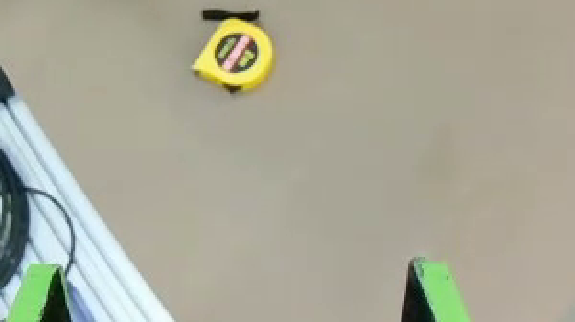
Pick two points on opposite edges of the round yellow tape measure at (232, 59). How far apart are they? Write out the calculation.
True span ≈ 7.3 cm
Edges: (231, 91), (235, 14)
Span in the image = √((235 − 231)² + (91 − 14)²) = 77 px
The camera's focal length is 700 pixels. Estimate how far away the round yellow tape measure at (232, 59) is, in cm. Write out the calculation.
Distance = focal length × true span ÷ span in the image = 700 × 7.3 ÷ 77 = 66.4 cm
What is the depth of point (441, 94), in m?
0.582
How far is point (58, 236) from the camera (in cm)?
76.9
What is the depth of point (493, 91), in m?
0.571
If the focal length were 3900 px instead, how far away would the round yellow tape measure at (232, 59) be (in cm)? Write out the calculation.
Distance = focal length × true span ÷ span in the image = 3900 × 7.3 ÷ 77 = 369.7 cm
